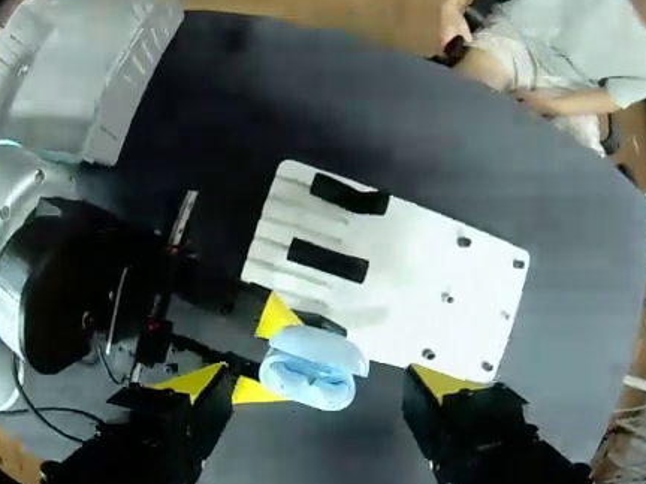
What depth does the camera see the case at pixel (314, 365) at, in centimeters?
14.5 centimeters
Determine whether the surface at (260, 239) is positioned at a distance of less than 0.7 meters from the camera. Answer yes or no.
yes
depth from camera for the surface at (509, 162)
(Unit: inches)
12.8 inches
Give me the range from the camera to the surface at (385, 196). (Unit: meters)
0.266 meters
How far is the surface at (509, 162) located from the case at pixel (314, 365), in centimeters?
33.0 centimeters
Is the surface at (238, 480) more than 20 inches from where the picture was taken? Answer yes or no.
no
